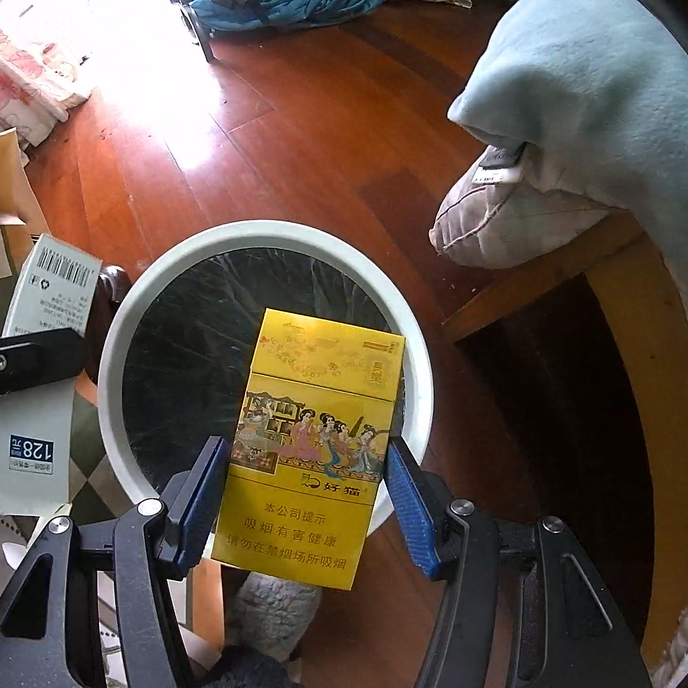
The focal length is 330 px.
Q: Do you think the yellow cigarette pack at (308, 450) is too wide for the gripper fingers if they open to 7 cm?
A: no
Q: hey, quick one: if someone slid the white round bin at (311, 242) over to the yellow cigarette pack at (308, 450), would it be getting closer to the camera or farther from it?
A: closer
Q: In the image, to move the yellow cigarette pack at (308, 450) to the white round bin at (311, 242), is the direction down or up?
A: up
